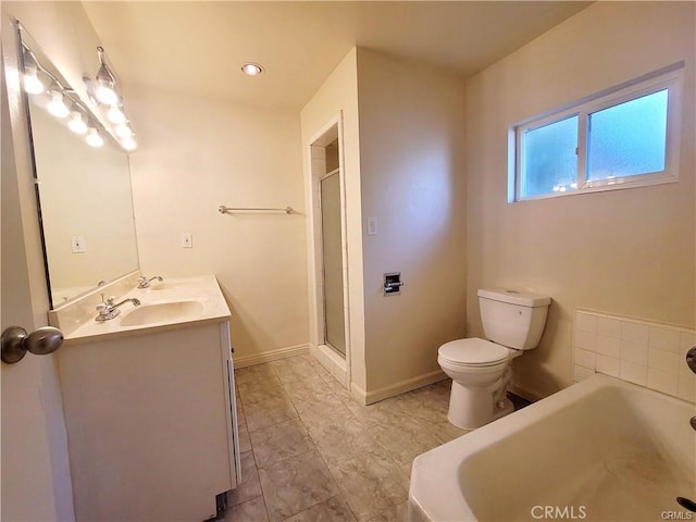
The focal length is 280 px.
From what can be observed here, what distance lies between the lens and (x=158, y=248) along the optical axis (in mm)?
2199

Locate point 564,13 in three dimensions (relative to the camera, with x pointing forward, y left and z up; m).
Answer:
(1.50, -1.14, 1.30)

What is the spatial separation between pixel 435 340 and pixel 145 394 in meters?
1.79

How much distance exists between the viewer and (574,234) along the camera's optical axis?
5.19 ft

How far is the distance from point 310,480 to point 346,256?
128 centimetres

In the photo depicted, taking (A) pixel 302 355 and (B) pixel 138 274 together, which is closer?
(B) pixel 138 274

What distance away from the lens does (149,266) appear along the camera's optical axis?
2.18 metres

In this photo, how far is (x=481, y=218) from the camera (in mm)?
2104

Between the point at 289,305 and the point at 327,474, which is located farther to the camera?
the point at 289,305

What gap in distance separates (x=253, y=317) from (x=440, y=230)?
5.78 feet

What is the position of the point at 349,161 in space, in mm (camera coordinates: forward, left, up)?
(1890, -11, 660)

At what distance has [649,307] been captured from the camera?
1.33 metres

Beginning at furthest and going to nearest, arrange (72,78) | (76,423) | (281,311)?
(281,311) > (72,78) > (76,423)

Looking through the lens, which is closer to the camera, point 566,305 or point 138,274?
point 566,305

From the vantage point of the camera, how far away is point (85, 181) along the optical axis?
1403mm

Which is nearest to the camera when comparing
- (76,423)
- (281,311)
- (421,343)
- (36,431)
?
(36,431)

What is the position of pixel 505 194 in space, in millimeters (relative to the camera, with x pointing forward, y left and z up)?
(1931, -1066, 454)

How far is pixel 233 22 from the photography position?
4.92 ft

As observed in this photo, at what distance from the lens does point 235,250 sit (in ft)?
8.05

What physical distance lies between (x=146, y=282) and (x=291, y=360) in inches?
53.7

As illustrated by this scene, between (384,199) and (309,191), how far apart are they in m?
0.95

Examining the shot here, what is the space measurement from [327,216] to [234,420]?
1.70m

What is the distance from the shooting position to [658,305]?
1.30 meters
